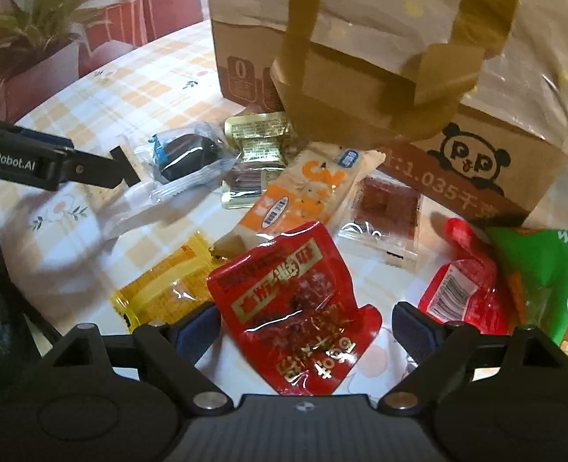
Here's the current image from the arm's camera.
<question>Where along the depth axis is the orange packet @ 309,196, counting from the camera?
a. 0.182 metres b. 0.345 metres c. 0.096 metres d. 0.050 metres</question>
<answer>a</answer>
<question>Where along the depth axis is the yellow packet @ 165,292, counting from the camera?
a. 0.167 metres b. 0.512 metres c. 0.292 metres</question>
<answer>a</answer>
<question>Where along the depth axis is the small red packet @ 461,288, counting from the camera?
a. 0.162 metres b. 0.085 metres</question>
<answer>a</answer>
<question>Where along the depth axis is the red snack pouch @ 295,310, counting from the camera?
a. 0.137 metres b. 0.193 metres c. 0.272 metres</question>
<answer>a</answer>
